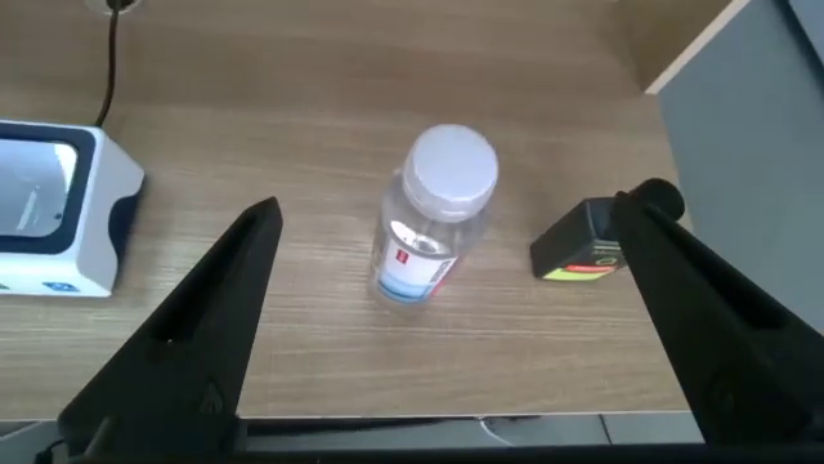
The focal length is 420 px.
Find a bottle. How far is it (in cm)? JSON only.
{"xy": [439, 192], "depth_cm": 17.9}
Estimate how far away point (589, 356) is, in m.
0.367
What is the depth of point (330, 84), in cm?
43.3
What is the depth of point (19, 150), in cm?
29.3
